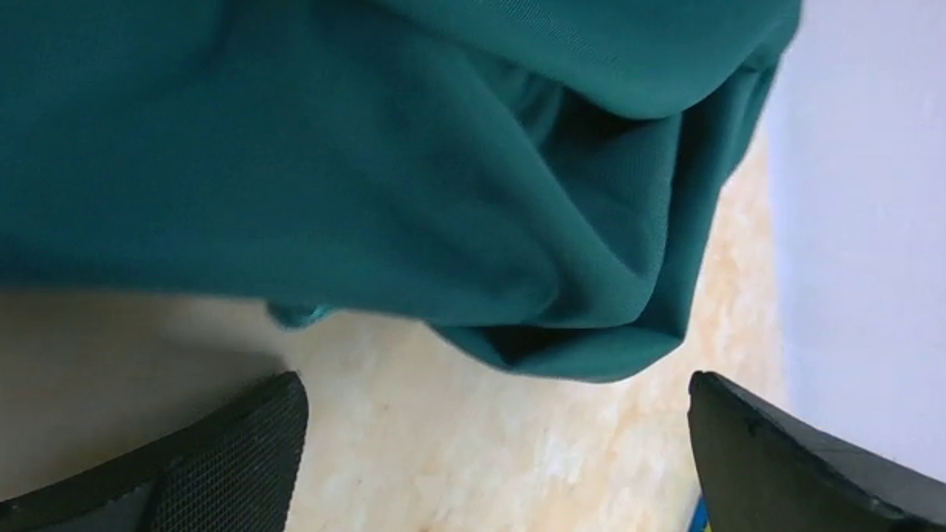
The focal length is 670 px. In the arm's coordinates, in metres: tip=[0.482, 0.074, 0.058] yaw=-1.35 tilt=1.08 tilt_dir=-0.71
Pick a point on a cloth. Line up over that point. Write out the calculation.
Cloth: at (164, 113)
Where the gripper would land: (369, 351)
Error right in the image ≈ -0.050 m
Error up in the image ≈ 0.060 m
Image right, in the arm's axes = (cos(yaw), sin(yaw)) = (cos(-1.35), sin(-1.35)) = (0.219, -0.976)
Image up, in the arm's axes = (-sin(yaw), cos(yaw)) = (0.976, 0.219)
Move = error right × image right + error up × image up = -0.050 × (0.219, -0.976) + 0.060 × (0.976, 0.219) = (0.048, 0.062) m
New position = tip + move = (0.482, 0.074) + (0.048, 0.062) = (0.530, 0.136) m
Distance to move = √(0.048² + 0.062²) = 0.078 m
Lined up to begin with (within 0.02 m)? 0.078 ≥ 0.02, so no
